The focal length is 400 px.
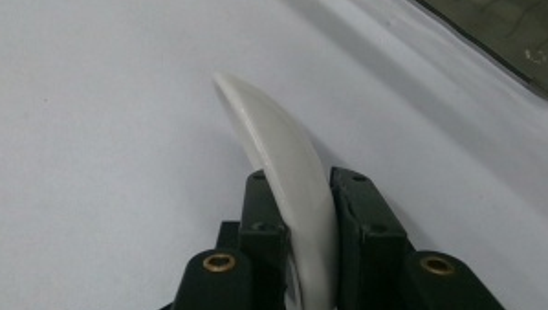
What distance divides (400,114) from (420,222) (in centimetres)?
3.4

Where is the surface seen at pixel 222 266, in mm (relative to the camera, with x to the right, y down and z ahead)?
(-9, 19, 67)

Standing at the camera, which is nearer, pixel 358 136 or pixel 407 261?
pixel 407 261

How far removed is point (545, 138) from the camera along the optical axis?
0.405 ft

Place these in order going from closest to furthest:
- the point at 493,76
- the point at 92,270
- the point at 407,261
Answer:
the point at 407,261
the point at 92,270
the point at 493,76

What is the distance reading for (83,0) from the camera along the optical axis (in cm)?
13.4

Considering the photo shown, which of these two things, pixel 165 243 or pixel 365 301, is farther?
pixel 165 243

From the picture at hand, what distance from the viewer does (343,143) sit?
119mm

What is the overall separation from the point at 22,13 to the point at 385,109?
12.2 centimetres

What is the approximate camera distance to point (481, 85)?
129mm

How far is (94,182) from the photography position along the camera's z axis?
0.367 feet

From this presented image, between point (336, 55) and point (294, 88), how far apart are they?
19mm

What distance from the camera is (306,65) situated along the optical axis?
12.8 cm

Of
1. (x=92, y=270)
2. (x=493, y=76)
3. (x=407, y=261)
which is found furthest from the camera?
(x=493, y=76)

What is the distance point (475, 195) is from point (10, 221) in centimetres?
13.1

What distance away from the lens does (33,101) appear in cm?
12.0

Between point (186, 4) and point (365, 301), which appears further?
point (186, 4)

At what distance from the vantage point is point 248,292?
0.060 m

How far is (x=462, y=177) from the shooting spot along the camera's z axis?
117 mm

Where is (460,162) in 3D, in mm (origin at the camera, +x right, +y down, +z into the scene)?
(55, 2, 119)

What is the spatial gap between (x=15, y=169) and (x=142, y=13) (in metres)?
0.063

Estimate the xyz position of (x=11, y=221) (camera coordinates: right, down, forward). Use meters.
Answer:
(-0.072, 0.018, 0.107)
